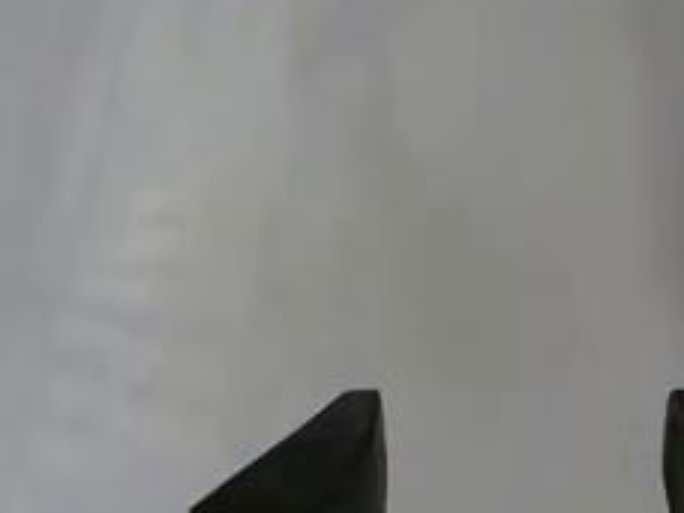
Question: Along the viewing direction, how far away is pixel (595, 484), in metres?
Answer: 0.386

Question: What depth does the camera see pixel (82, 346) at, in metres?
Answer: 0.383

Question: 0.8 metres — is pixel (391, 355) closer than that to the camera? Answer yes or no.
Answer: Yes.

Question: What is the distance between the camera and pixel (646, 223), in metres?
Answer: 0.453

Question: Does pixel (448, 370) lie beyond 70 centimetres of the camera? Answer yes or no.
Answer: No.

